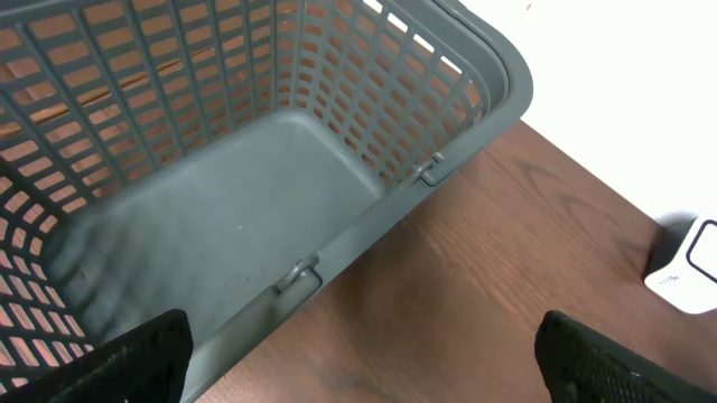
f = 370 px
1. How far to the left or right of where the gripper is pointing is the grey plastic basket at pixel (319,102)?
6 cm to the left
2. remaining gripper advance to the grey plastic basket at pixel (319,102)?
about 44 cm
